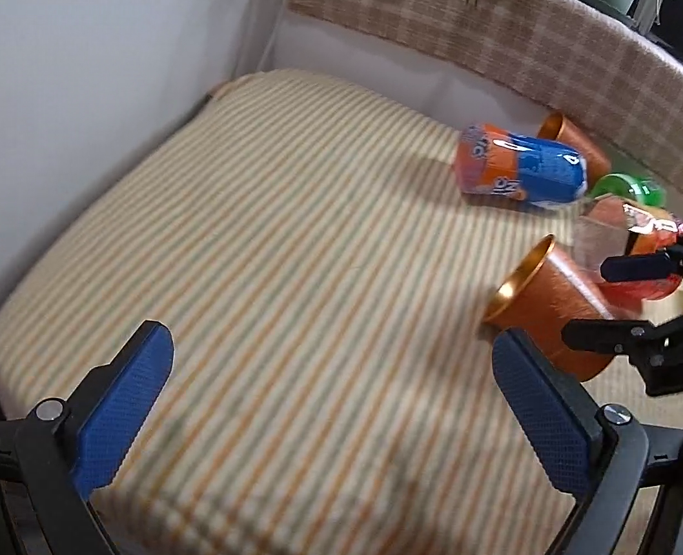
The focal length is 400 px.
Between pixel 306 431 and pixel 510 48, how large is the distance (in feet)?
1.333

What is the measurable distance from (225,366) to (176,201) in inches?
5.20

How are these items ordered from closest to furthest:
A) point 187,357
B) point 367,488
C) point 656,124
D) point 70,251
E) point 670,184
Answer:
point 367,488, point 187,357, point 70,251, point 656,124, point 670,184

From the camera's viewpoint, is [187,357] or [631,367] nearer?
[187,357]

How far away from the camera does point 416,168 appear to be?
34.5 centimetres

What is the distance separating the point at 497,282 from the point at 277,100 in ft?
0.898

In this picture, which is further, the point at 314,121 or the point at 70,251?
the point at 314,121

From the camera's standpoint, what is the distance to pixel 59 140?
232 millimetres

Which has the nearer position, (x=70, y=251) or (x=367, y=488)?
(x=367, y=488)

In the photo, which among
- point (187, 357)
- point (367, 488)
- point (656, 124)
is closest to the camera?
point (367, 488)

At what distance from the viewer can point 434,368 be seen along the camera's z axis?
0.750ft

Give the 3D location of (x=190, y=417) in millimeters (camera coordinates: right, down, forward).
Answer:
(-75, 73, 182)

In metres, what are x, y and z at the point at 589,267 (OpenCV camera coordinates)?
(0.210, -0.001, 0.292)

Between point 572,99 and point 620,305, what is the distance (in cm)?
23.1

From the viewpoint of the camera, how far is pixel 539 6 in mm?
300

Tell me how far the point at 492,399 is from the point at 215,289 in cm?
17.9

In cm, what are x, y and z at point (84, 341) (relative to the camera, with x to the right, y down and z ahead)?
(-14.4, 4.2, 19.0)

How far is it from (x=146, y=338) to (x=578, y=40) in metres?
0.449

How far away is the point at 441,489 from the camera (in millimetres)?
184

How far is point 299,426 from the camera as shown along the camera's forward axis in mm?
193

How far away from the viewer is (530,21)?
1.037ft

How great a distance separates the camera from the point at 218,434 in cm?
18.1

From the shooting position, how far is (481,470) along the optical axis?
7.62 inches
